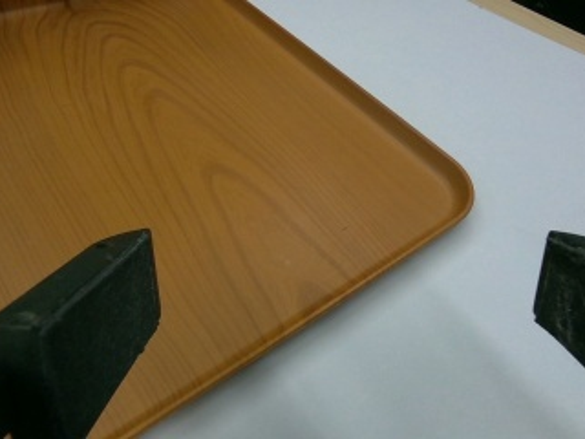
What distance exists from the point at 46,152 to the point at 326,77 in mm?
194

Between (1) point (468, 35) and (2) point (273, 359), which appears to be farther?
(1) point (468, 35)

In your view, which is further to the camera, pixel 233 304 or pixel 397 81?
pixel 397 81

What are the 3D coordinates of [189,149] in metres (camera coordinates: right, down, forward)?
(-0.064, -0.044, 0.250)

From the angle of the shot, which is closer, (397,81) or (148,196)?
(148,196)

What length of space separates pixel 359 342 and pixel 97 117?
21.7 cm

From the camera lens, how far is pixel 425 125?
27.9 cm

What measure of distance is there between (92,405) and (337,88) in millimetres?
267

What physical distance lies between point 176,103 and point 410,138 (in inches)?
6.34

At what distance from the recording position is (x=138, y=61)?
1.016ft

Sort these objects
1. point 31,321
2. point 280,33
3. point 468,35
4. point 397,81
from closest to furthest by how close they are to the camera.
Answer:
point 31,321, point 397,81, point 280,33, point 468,35

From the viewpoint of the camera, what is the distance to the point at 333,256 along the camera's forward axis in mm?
203

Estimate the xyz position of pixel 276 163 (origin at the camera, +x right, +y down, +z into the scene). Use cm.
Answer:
(-0.9, -3.4, 24.4)

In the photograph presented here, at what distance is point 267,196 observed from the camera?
228mm

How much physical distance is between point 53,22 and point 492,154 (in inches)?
14.45

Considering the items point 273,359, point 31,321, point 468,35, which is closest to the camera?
point 31,321

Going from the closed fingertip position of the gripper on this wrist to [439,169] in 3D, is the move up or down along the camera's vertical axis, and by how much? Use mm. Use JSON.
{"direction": "up", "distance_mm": 38}

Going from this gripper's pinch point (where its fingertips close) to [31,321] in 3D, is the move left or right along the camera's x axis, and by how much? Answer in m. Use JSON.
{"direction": "left", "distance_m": 0.052}

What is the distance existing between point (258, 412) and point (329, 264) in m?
0.076

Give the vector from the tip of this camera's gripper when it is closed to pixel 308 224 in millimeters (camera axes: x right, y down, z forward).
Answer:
(-6, -4, 105)

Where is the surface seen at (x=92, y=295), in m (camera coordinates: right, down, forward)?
(-0.034, 0.013, 0.068)

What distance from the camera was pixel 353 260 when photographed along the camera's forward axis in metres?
0.203

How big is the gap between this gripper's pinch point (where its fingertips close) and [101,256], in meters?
0.061

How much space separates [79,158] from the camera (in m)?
0.242

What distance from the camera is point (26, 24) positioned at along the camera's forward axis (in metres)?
0.339

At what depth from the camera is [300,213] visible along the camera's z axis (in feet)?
0.725

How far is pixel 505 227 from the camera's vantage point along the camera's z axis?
22.3 centimetres
